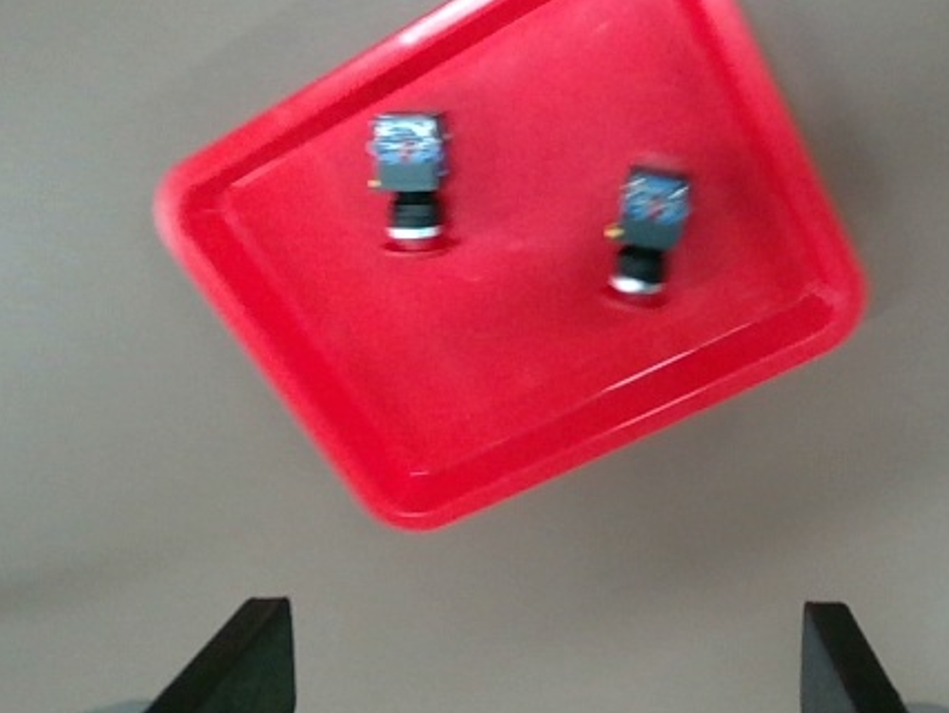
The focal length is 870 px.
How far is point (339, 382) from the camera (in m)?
0.54
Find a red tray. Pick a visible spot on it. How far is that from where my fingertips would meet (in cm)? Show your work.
Where the fingertips would meet: at (552, 619), depth ≈ 16.4 cm
Red tray: at (535, 353), depth ≈ 52.8 cm
Forward = object depth - fingertip depth = 52.8 - 16.4 = 36.4 cm
Right of the fingertips ≈ -3.3 cm
Down from the fingertips ≈ -2.5 cm
Straight-line distance = sqrt(forward^2 + right^2 + down^2) = sqrt(36.4^2 + (-3.3)^2 + (-2.5)^2) = 36.6 cm
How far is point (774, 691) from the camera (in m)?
0.62
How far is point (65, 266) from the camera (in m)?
0.52
